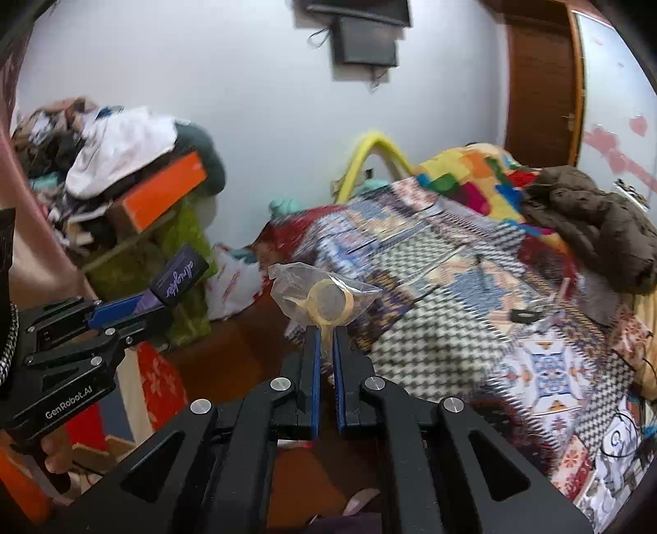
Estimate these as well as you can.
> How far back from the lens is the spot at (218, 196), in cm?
111.7cm
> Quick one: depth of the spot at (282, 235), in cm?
65.7cm
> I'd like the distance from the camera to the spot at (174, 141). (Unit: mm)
580mm
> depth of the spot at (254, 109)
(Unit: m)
0.961m
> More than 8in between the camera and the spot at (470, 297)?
Yes
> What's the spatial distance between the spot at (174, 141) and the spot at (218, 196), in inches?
21.3in
